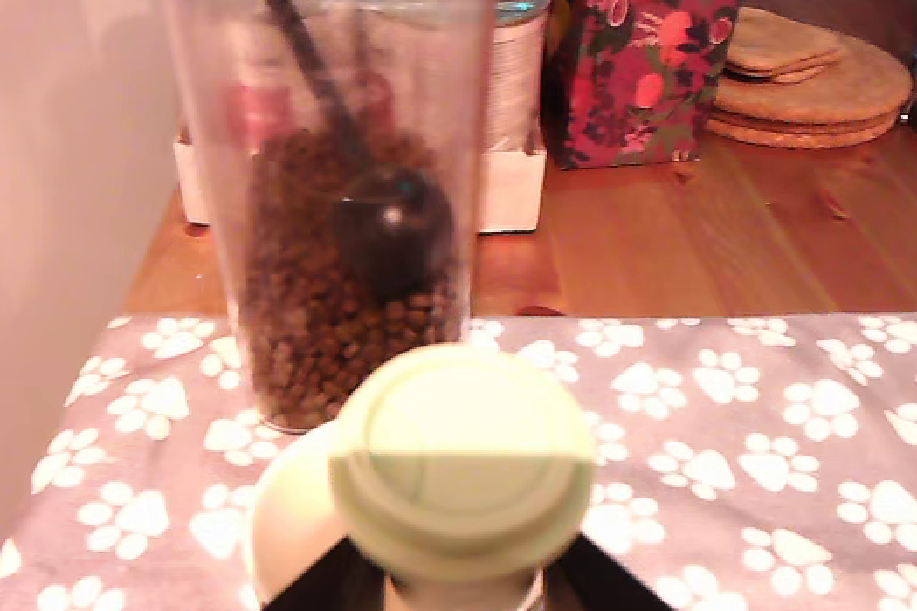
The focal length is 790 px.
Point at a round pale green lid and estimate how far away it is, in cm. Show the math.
Location: (463, 449)
Edge pixels: (333, 452), (590, 476)
Span in pixels = sqrt((590 - 333)^2 + (476 - 452)^2) = 258 px
Real span: about 3.3 cm
Distance = focal length * real span / span in pixels = 790 * 3.3 / 258 = 10.1 cm
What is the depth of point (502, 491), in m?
0.097
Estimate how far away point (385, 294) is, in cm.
29.0
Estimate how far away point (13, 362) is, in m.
0.635
